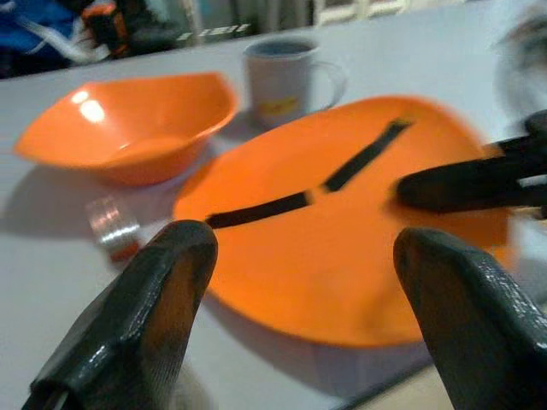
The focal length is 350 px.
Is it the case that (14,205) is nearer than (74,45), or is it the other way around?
(14,205)

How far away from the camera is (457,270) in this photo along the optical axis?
73 mm

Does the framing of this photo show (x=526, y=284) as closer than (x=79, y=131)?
Yes

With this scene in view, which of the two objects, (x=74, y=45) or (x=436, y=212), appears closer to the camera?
(x=436, y=212)

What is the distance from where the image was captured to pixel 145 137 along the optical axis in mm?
370

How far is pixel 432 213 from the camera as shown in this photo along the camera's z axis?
0.720 ft

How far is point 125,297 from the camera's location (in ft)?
0.207

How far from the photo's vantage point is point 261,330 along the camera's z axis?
192mm

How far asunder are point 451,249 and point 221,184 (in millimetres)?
230

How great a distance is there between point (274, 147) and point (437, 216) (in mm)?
154

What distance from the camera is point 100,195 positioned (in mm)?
302

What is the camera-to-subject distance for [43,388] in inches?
2.06

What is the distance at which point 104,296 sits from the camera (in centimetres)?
6.5

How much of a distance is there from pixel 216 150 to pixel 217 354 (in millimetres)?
221

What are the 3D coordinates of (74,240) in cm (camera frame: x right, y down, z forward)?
(-15.0, 2.5, 25.7)

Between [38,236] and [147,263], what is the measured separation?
0.803 ft

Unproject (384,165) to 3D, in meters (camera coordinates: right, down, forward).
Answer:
(0.083, -0.032, 0.268)

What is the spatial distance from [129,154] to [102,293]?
313mm

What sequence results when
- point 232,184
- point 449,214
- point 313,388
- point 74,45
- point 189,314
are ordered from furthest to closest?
point 74,45, point 232,184, point 449,214, point 313,388, point 189,314

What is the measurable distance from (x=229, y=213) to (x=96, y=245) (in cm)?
9.9

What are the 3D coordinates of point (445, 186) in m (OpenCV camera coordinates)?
(0.100, -0.012, 0.206)

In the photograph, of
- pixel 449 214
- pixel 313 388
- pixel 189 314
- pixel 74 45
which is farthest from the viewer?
pixel 74 45

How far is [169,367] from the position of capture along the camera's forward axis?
0.072 metres
